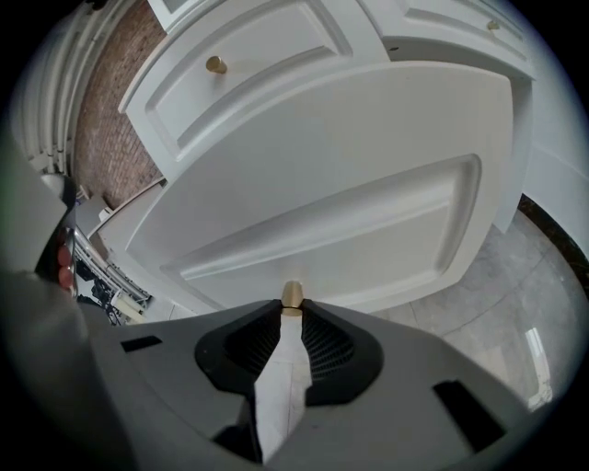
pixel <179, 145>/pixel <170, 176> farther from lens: Pixel <170, 176>.
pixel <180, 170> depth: 18.2 cm.
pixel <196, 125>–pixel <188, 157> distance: 5.2 cm.
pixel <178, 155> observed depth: 16.5 cm.
